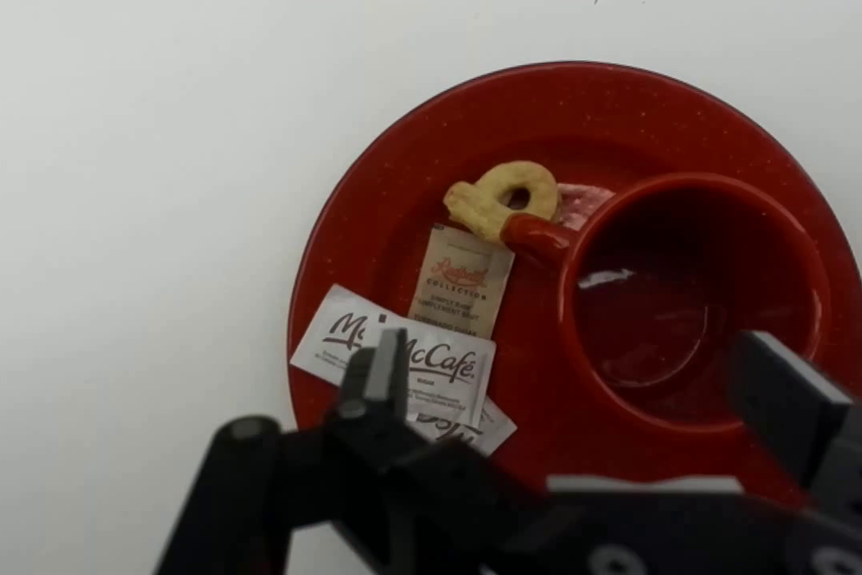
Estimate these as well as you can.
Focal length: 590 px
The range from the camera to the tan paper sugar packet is 0.280 m.
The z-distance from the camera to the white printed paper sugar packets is 0.268 m.
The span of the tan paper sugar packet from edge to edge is 0.042 m.
